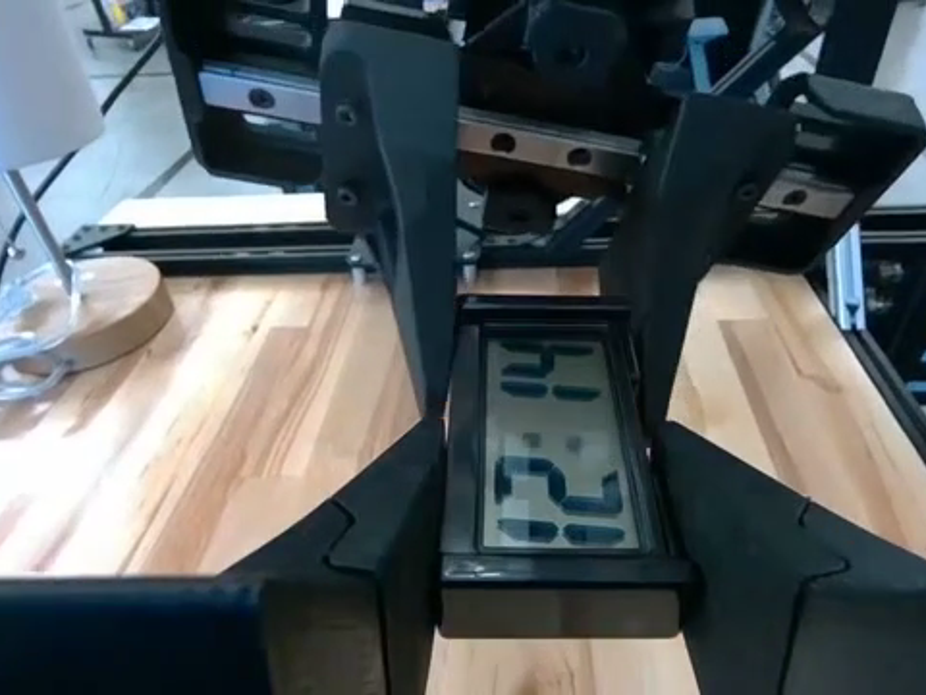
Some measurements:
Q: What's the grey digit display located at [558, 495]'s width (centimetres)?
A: 2.2 cm
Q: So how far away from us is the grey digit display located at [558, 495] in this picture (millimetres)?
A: 92 mm
